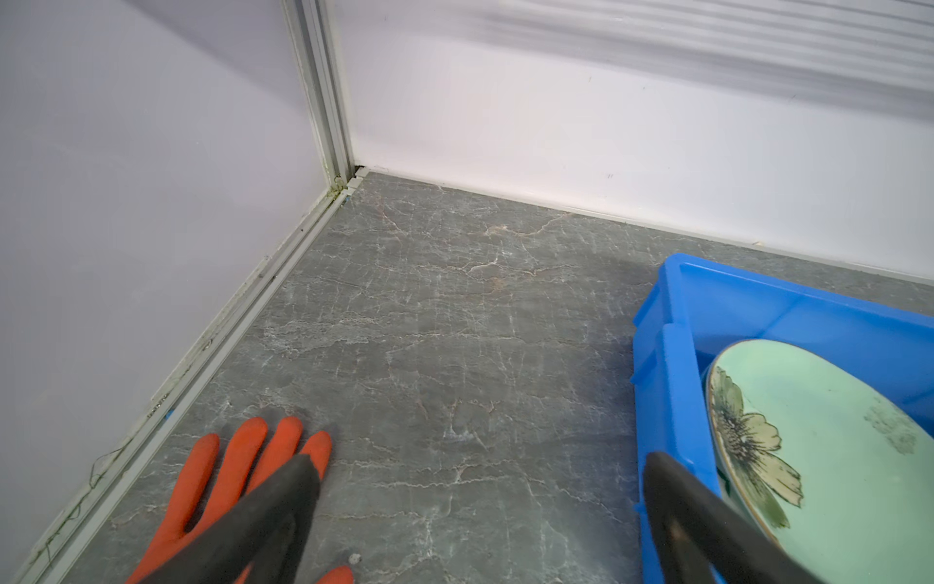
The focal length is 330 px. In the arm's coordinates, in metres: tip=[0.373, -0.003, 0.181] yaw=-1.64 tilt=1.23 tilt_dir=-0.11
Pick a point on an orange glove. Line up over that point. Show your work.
Orange glove: pixel (170, 538)
Where the gripper would land: (447, 561)
Error right in the image ~ -0.166 m
Error up in the image ~ 0.010 m
Image right, in the arm's axes = (cos(yaw), sin(yaw)) = (cos(-1.64), sin(-1.64)) = (-0.069, -0.998)
Image up, in the arm's axes = (-sin(yaw), cos(yaw)) = (0.998, -0.069)
Move = error right * image right + error up * image up = -0.166 * (-0.069, -0.998) + 0.010 * (0.998, -0.069) = (0.021, 0.165) m
New position = tip + move = (0.373, -0.003) + (0.021, 0.165) = (0.394, 0.162) m
Length of the move = sqrt(0.021**2 + 0.165**2) = 0.166 m
Lined up before moving (within 0.02 m)? 0.166 >= 0.02, so no
